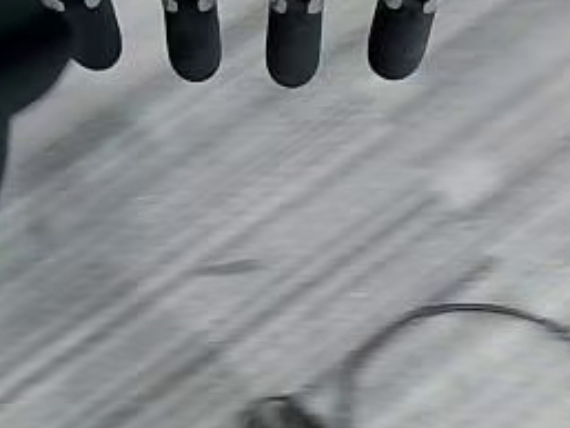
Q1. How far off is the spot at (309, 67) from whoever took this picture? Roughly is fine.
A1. around 8 in

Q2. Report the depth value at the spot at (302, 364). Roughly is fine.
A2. around 22 in

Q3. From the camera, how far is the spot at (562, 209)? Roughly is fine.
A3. around 23 in

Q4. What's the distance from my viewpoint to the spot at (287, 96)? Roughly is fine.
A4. around 24 in

